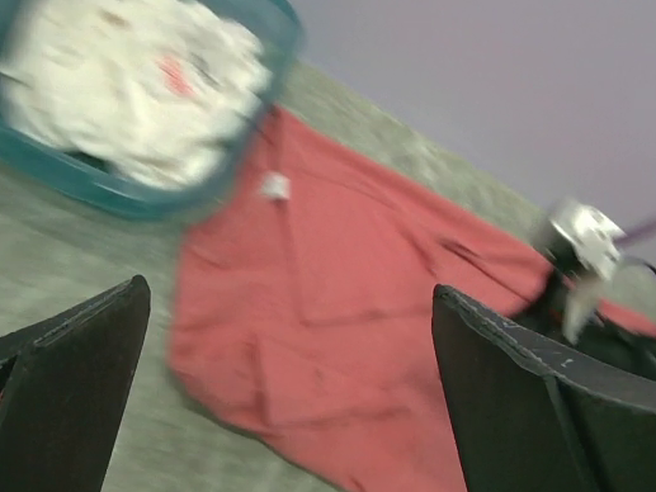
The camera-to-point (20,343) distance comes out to 9.2 centimeters.
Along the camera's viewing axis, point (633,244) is 80.9 centimeters out.
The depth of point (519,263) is 66.7 centimeters.
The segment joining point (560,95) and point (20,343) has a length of 68.9 centimeters.
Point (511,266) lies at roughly 66.3 centimeters from the camera.
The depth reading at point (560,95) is 64.2 centimeters.
